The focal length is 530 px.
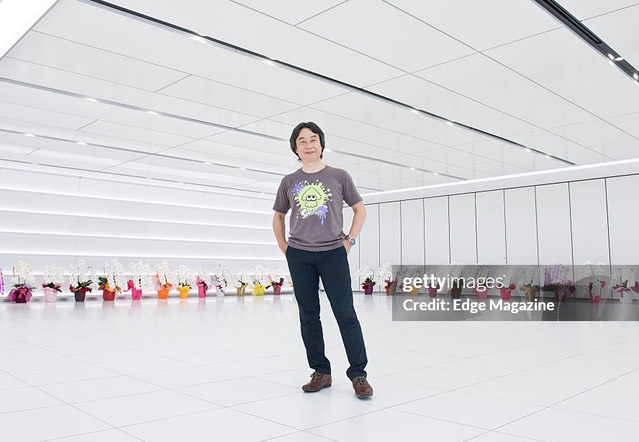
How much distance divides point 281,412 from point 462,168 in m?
10.9

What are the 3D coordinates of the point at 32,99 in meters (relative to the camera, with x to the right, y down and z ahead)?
(-4.11, -1.73, 7.54)

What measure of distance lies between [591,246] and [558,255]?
0.92 m

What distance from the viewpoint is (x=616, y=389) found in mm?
3380

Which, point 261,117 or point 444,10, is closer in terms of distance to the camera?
point 444,10

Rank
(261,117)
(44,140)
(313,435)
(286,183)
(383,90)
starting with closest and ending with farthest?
(313,435)
(286,183)
(383,90)
(261,117)
(44,140)

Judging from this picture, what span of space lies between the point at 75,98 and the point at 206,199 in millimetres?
9342

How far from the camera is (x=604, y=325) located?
7.54 meters

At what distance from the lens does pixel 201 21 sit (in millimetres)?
5026

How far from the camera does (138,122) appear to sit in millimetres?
8677

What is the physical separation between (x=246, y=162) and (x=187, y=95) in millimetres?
4735

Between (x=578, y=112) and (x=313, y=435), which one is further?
(x=578, y=112)

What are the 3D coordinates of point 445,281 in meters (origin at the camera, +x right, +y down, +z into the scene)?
(4.09, 1.98, 17.30)

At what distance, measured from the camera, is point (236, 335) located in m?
6.35

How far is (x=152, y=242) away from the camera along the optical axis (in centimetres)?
1535

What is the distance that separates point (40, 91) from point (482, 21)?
5.77 metres

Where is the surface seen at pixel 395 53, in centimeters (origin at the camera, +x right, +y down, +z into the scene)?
(83, -183, 576)

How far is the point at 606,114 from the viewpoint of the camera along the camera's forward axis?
808 cm

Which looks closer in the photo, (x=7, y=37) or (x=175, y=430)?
(x=175, y=430)

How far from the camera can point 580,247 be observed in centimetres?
1450

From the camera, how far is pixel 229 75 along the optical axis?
6506 millimetres

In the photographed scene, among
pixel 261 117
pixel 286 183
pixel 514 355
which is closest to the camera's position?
pixel 286 183

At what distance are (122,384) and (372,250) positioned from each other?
16.3 metres
